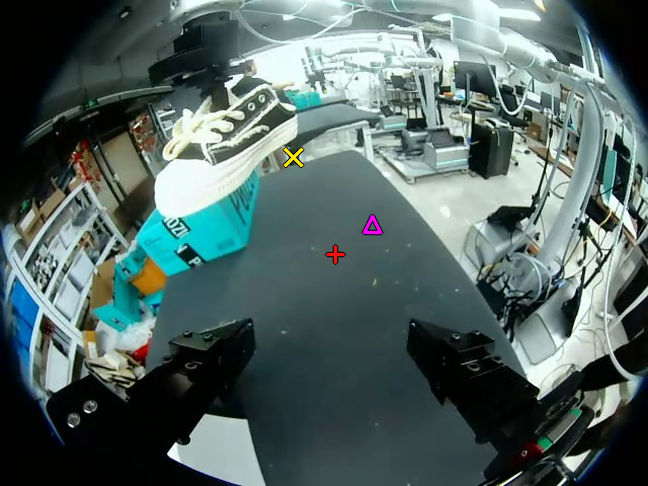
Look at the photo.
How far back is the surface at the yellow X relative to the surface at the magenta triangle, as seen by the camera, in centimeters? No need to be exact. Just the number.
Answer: 90
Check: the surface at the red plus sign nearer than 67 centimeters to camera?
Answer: Yes.
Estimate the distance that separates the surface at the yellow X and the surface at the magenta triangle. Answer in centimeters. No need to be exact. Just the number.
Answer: 112
